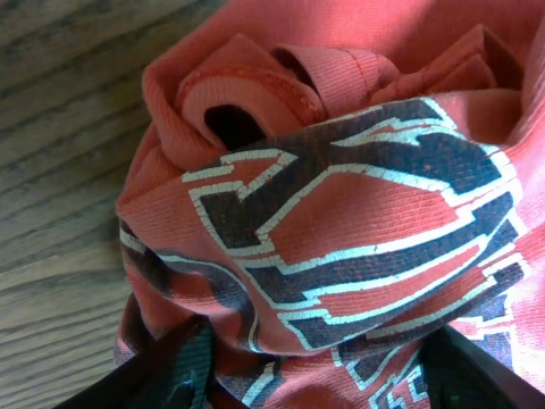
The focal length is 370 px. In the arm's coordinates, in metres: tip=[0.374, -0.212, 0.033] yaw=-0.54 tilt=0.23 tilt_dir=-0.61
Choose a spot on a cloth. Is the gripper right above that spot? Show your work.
Cloth: at (404, 174)
Where the gripper would land: (317, 335)
Error right in the picture ≈ 0.011 m
Error up in the picture ≈ 0.050 m
Picture right, in the arm's axes = (cos(yaw), sin(yaw)) = (cos(-0.54), sin(-0.54)) = (0.858, -0.514)
Picture up, in the arm's axes = (-sin(yaw), cos(yaw)) = (0.514, 0.858)
Move = error right * picture right + error up * picture up = 0.011 * (0.858, -0.514) + 0.050 * (0.514, 0.858) = (0.035, 0.037) m
Target = tip + move = (0.374, -0.212) + (0.035, 0.037) = (0.409, -0.175) m
Length of the move = sqrt(0.035^2 + 0.037^2) = 0.051 m
Lined up (within 0.02 m)? 0.051 >= 0.02, so no
